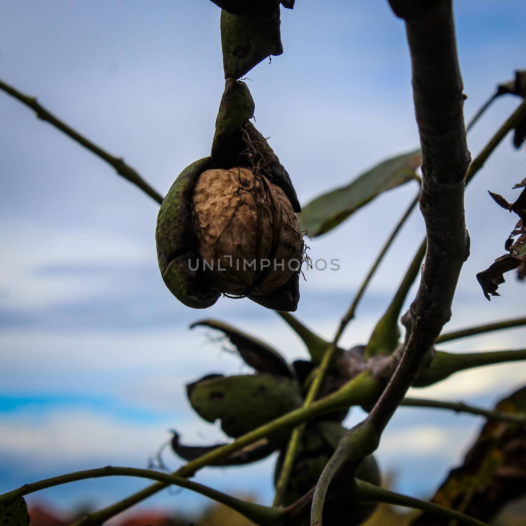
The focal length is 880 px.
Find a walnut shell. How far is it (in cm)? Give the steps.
Position in the image: (245, 231)
Opposite edges: (217, 169), (273, 291)
Span in the image = √((273 − 217)² + (291 − 169)²) = 134 px
True span ≈ 3.8 cm
Distance = focal length × true span ÷ span in the image = 880 × 3.8 ÷ 134 = 25.0 cm
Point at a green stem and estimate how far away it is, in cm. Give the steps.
Position in the image: (326, 362)
Opposite edges: (274, 505), (417, 196)
Span in the image = √((417 − 274)² + (505 − 196)²) = 340 px
True span ≈ 13.4 cm
Distance = focal length × true span ÷ span in the image = 880 × 13.4 ÷ 340 = 34.7 cm
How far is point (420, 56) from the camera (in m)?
0.20
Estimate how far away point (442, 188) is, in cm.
22.1
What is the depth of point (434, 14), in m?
0.20
